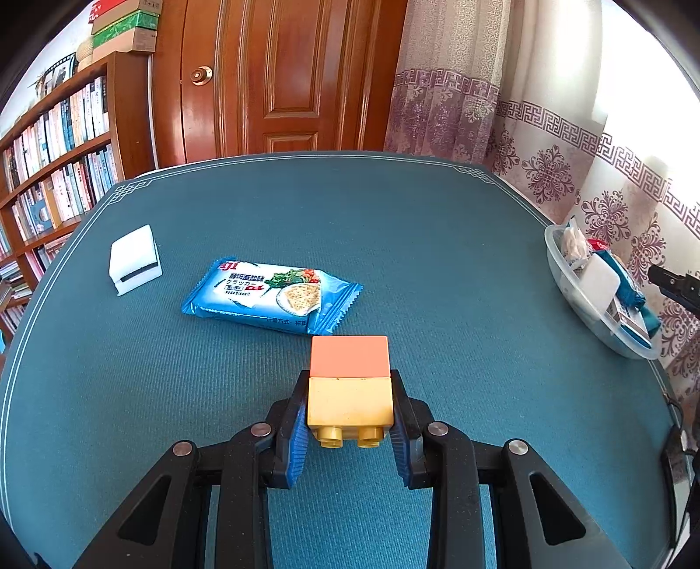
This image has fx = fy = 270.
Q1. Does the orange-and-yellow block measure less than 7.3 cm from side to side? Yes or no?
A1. Yes.

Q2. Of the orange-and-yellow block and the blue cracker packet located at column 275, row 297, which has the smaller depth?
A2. orange-and-yellow block

